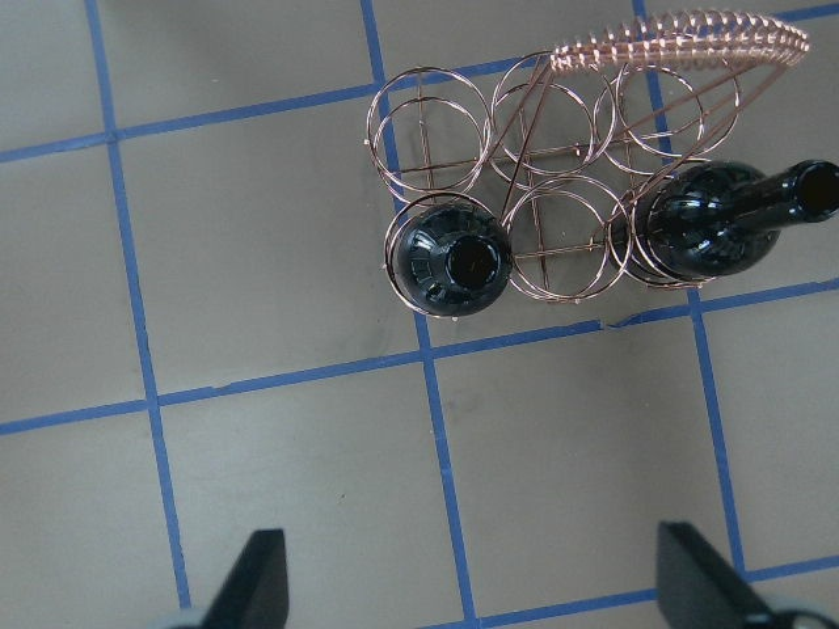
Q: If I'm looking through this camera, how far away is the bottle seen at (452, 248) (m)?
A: Roughly 0.277 m.
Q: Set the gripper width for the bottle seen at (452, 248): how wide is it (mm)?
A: Roughly 70 mm.
